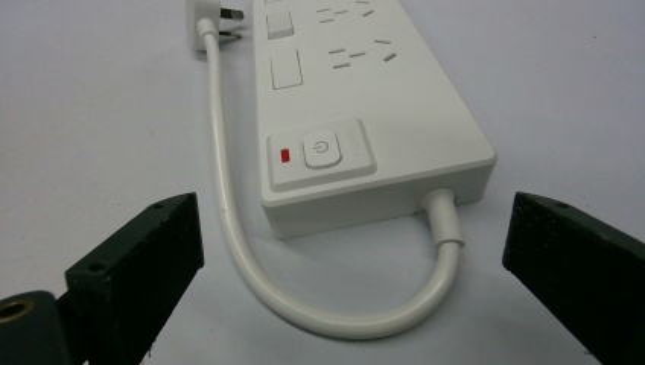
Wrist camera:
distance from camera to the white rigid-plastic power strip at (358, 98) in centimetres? about 14.1 cm
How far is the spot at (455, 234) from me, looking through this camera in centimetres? about 11.4 cm
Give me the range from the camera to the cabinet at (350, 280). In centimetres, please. This photo doesn't show any cabinet.
